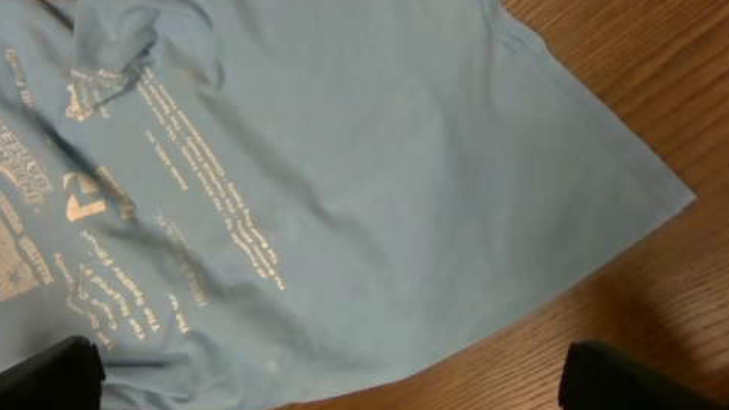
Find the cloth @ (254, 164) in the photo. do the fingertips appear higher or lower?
lower
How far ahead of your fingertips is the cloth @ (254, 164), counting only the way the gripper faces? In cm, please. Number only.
26.9
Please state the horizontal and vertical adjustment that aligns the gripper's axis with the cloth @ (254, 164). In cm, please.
5.8 left; 6.9 down
